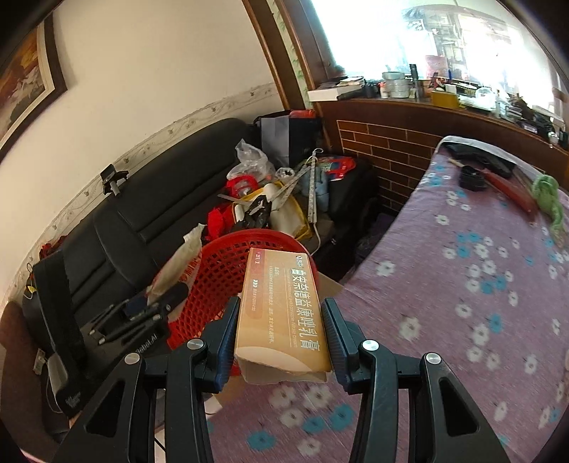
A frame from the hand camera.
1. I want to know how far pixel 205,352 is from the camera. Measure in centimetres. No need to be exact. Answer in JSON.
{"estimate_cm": 7}
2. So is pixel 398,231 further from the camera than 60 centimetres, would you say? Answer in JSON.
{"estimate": false}
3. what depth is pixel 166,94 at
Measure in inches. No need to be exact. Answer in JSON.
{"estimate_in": 35}
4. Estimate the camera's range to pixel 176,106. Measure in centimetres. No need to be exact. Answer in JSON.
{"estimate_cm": 96}
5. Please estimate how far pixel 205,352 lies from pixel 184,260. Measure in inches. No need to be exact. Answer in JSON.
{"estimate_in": 6}
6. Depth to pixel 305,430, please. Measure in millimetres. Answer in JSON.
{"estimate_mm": 145}
